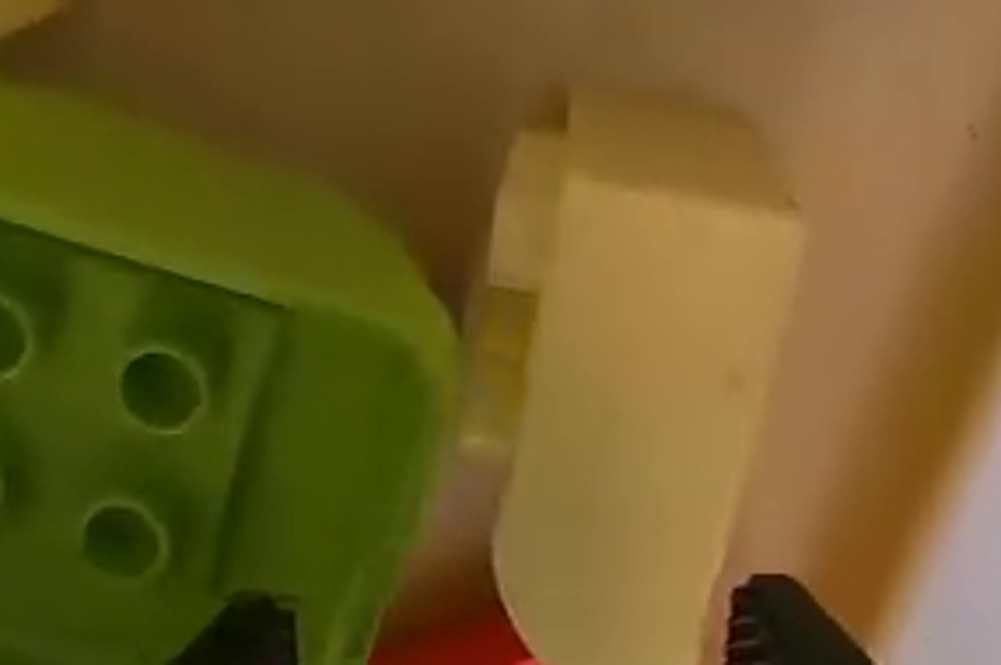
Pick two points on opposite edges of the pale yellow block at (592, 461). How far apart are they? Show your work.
Real size ≈ 5.2 cm
Opposite edges: (544, 662), (680, 105)
Size in pixels = √((680 - 544)² + (662 - 105)²) = 573 px
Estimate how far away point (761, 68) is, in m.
0.134
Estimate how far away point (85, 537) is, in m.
0.129
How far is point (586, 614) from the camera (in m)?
0.116
